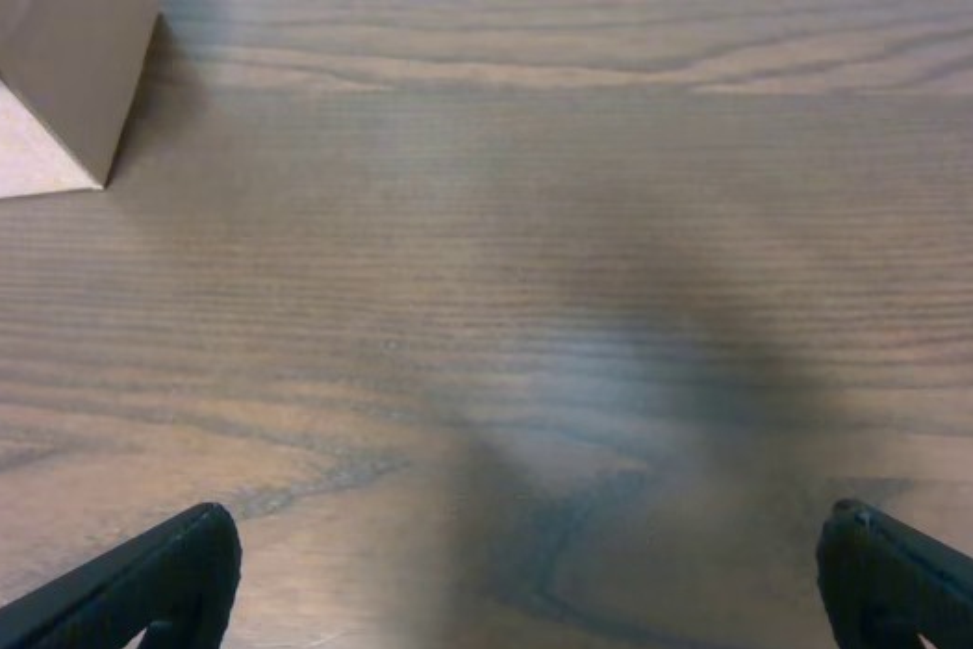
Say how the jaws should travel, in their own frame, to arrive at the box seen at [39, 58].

18.3 cm to the left, 7.2 cm up, 17.3 cm forward

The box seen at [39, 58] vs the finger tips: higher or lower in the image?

higher

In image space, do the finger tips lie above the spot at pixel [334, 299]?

nope

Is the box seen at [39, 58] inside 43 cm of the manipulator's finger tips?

yep

